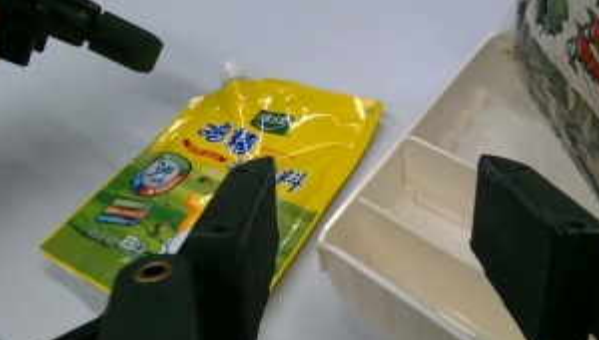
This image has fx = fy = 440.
**How far away does point (204, 99) sit from the point where this was shot?**
~359 millimetres

**Looking at this photo, is point (544, 205) farther from the camera than point (90, 297)? Answer yes or no.**
no

**Which is at a greater distance from the camera, point (286, 333) or point (44, 163)?**
point (44, 163)

**how far apart point (544, 205) and point (90, 297)**
~275 millimetres

